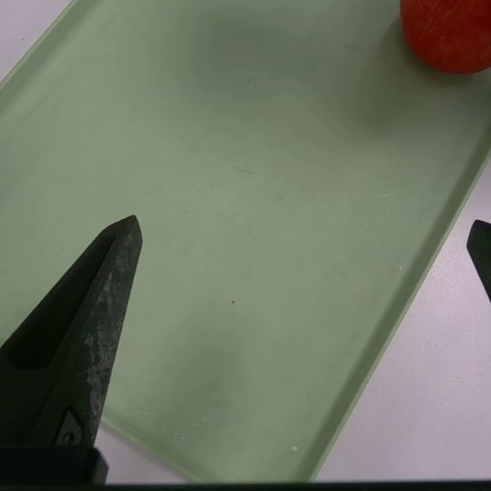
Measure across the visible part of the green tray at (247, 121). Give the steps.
Real size ≈ 27.3 cm
Opposite edges: (14, 69), (415, 290)
Size in the image = sqrt((415 - 14)^2 + (290 - 69)^2) = 458 px
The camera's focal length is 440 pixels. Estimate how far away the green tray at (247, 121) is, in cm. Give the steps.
Depth = focal length * real size / size in the image = 440 * 27.3 / 458 = 26.2 cm
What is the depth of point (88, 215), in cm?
25.5
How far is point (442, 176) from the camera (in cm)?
28.0
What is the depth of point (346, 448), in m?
0.25
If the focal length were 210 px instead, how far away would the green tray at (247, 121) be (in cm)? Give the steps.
Depth = focal length * real size / size in the image = 210 * 27.3 / 458 = 12.5 cm
